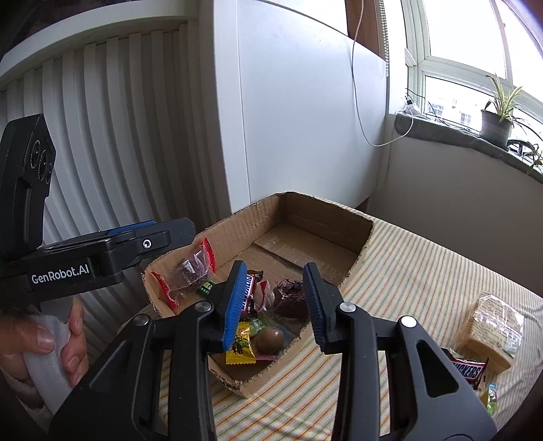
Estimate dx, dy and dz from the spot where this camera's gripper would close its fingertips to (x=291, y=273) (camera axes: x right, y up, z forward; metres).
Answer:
(0.023, -0.041, 0.137)

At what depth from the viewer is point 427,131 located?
20.21 inches

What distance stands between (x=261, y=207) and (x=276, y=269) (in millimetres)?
99

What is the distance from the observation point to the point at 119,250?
0.275ft

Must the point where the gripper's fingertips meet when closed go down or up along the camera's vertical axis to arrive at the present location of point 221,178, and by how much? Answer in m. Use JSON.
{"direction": "up", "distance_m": 0.084}

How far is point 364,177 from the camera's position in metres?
0.627

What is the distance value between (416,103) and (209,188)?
137.4 centimetres

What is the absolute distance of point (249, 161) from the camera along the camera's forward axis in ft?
0.942

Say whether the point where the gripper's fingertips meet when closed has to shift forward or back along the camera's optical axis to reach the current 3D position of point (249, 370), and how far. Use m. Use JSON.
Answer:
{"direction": "forward", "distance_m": 0.024}

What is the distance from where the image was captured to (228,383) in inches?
4.08

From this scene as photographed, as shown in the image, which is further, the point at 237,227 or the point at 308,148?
the point at 308,148

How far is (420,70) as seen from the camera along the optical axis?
0.835m

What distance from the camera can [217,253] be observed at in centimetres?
27.4

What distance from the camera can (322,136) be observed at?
0.392 m

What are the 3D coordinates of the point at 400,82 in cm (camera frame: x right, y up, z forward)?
(54.8, 56.4, 63.3)

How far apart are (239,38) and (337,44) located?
0.840 feet

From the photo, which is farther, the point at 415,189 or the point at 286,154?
the point at 415,189

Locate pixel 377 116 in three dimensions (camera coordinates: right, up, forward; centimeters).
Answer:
(33.4, 31.2, 55.4)

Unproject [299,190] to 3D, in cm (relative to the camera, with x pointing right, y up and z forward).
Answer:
(5.3, 4.7, 40.1)

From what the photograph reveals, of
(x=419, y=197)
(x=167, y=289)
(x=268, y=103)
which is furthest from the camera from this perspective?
(x=419, y=197)

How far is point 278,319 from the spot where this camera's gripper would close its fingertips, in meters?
0.100

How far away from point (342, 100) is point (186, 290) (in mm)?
463

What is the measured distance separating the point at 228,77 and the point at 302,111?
0.525 feet

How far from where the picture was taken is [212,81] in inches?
7.89

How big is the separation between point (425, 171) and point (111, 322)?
100.9 cm

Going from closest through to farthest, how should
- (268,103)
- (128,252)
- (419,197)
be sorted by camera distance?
(128,252) → (268,103) → (419,197)
